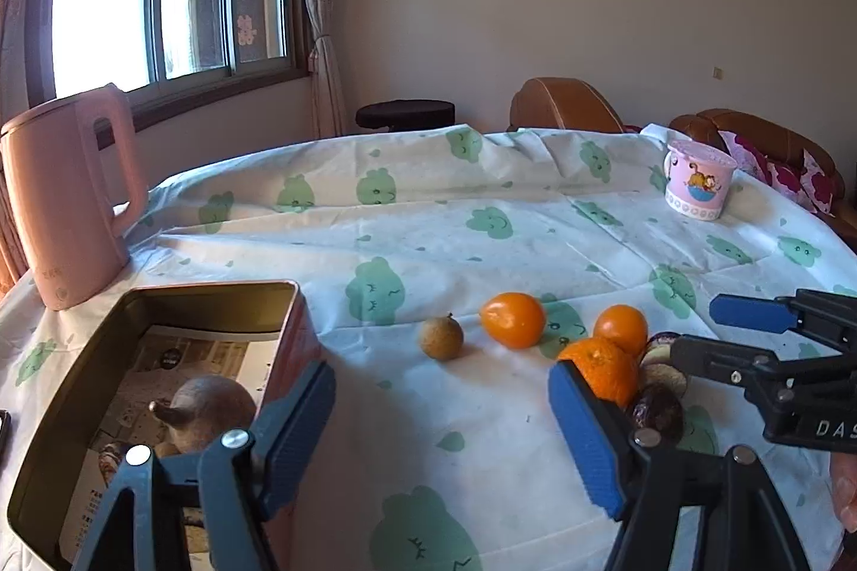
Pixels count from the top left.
Question: How wide does the round brown fruit @ (442,335) measure? Give it in millimeters.
Answer: Looks like 25 millimeters.

Question: How far into the scene is the round brown fruit @ (442,335), counting from the camera? Give it in millimeters.
Answer: Its depth is about 202 millimeters.

Question: Give me the depth of the patterned mug @ (700,171). Give it in millimeters.
Answer: The depth is 350 millimeters.

